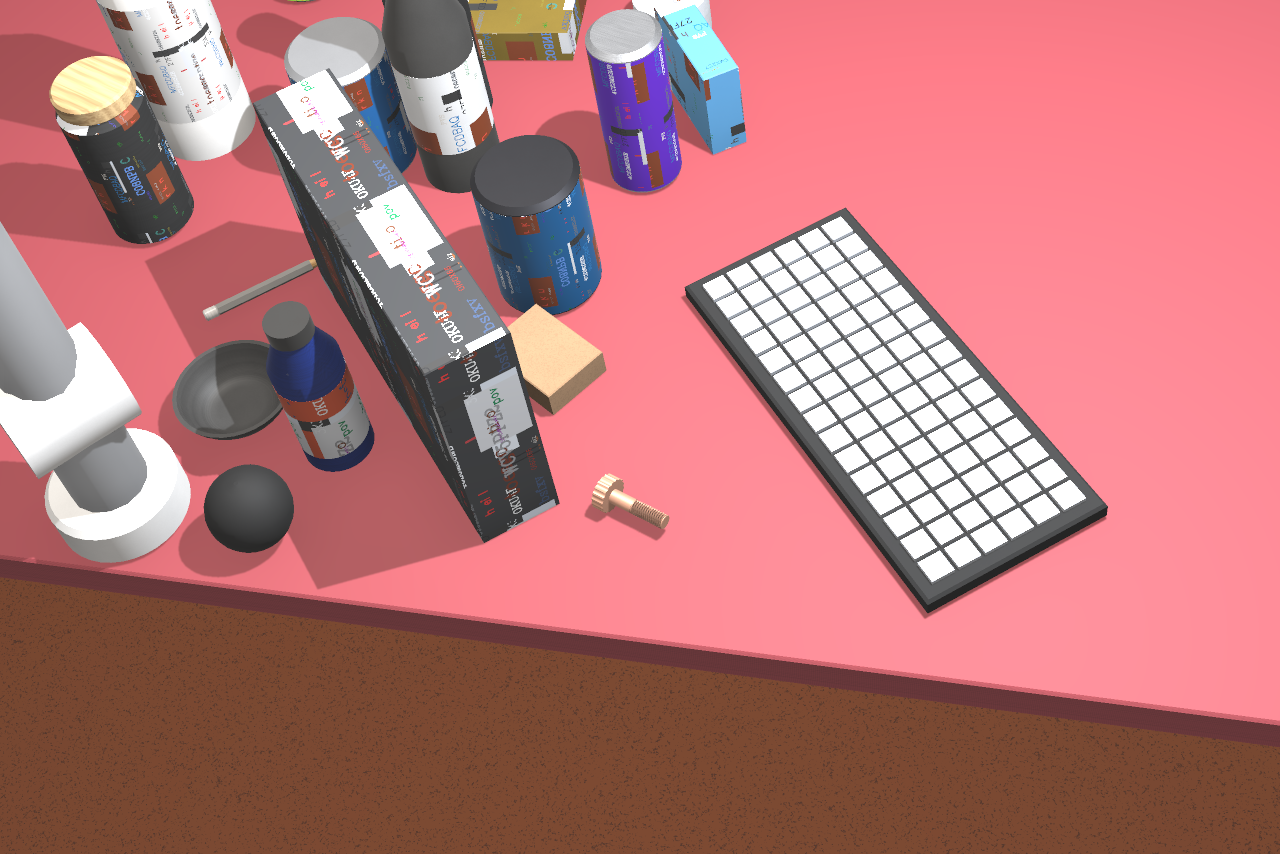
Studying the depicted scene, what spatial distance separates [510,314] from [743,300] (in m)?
0.166

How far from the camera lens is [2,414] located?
1.094 m

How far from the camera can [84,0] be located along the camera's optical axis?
1.560 m

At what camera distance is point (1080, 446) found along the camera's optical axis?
116.5 centimetres

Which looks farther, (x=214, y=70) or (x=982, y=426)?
(x=214, y=70)

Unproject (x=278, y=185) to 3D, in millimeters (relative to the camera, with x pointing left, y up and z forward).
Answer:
(274, 183, 1397)

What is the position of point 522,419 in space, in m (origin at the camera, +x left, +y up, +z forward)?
(0.071, 0.005, 1.109)

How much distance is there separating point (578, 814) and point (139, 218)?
2.704ft

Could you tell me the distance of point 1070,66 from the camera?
136.5cm

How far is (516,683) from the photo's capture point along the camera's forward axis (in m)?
1.982

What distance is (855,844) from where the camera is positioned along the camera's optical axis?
1826 mm

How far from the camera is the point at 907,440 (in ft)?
3.817

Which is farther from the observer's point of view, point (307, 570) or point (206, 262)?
point (206, 262)

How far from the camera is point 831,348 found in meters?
1.215

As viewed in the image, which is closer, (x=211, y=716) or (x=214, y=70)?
(x=214, y=70)

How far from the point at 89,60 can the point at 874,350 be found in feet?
1.924

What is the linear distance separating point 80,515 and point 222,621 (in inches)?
35.86
